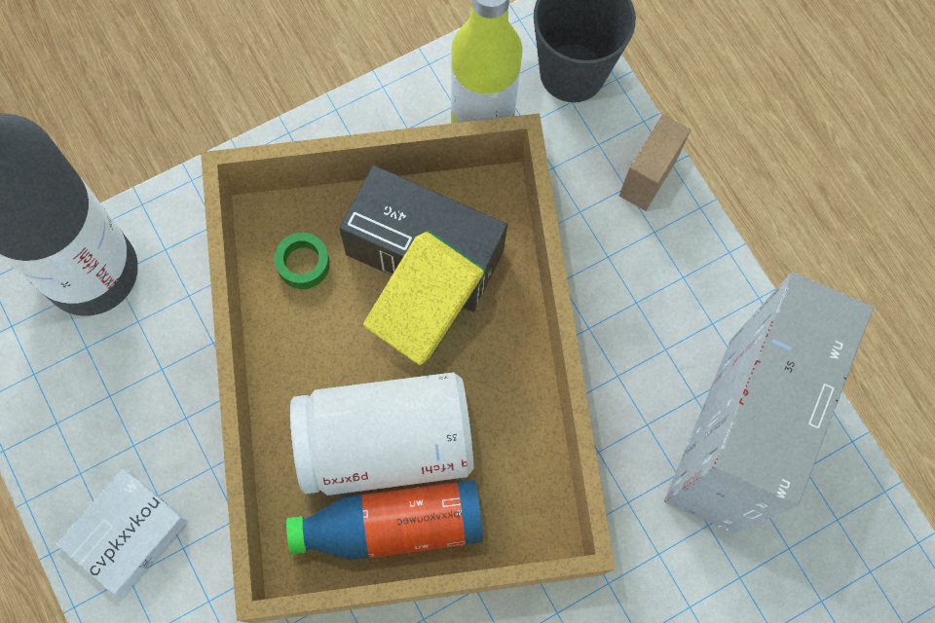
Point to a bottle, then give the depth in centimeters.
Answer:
(485, 64), 96.6 centimeters

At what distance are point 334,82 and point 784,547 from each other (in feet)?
4.454

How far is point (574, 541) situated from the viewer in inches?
39.72

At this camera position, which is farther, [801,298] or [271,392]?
[271,392]

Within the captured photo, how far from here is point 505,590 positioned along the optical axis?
99.9 centimetres

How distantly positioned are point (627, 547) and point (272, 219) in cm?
43.6

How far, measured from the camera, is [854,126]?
2104 millimetres

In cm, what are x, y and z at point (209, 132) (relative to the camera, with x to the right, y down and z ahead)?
(-45.6, -31.6, 207.8)

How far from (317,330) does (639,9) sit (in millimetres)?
1324

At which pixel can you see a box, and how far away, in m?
(411,215), 1.013 m

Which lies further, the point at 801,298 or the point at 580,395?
the point at 580,395

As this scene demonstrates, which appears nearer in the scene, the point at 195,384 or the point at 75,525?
the point at 75,525

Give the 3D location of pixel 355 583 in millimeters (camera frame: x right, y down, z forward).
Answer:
(-95, 231, 996)

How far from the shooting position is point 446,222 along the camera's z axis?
3.319ft

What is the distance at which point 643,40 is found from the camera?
2.144m

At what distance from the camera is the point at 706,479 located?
877 mm

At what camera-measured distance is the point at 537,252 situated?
107.7 cm

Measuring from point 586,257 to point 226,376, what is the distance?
1.134ft

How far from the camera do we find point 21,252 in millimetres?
894
